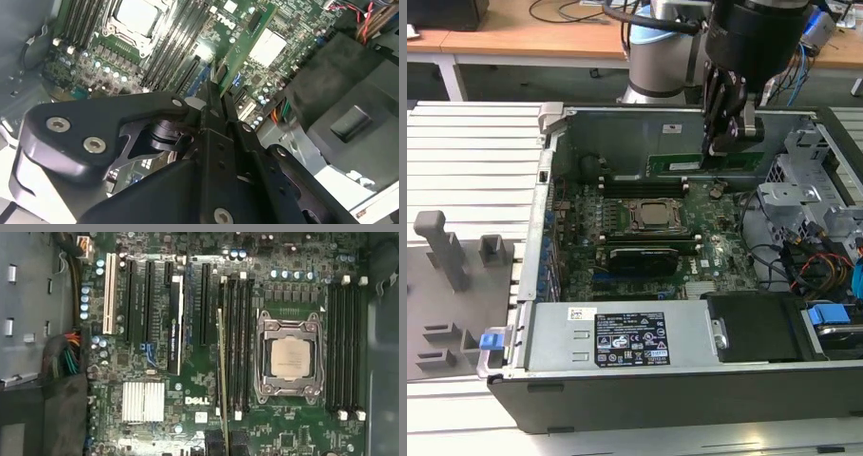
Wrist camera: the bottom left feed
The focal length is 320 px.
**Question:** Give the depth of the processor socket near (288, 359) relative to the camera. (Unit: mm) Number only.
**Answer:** 351

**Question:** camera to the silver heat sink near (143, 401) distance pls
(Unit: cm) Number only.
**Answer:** 34.0

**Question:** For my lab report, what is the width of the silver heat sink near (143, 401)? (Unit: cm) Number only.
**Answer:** 4.3

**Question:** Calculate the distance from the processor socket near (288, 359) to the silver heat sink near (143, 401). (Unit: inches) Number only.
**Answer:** 6.4

